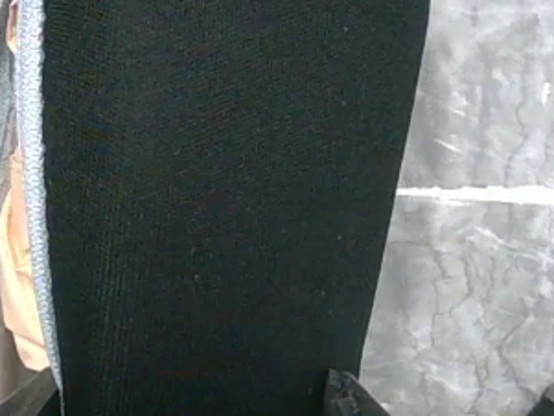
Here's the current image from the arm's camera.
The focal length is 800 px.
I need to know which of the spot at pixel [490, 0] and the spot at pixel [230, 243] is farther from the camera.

The spot at pixel [490, 0] is the more distant one.

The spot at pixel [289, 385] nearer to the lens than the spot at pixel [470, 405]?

yes

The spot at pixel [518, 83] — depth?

19.8 cm.

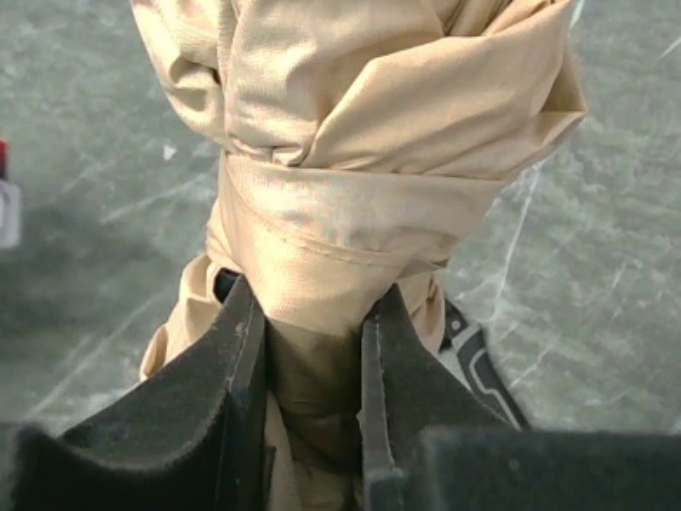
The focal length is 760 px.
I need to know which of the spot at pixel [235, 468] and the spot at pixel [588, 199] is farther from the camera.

The spot at pixel [588, 199] is the more distant one.

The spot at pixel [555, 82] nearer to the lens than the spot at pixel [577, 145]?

yes

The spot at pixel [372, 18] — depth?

9.9 cm.

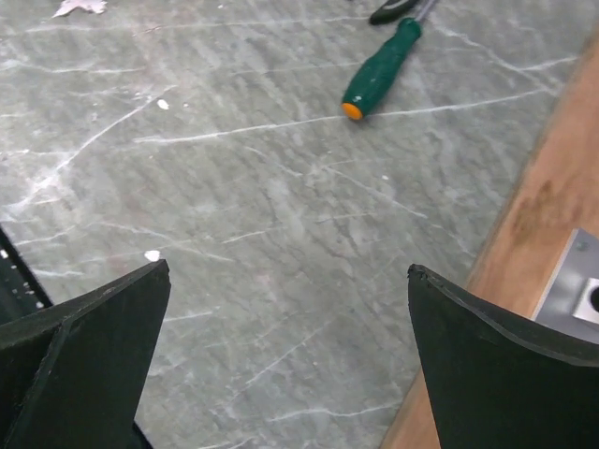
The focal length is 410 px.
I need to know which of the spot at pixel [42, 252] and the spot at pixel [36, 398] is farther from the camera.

The spot at pixel [42, 252] is the more distant one.

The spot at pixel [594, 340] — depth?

33.1 cm.

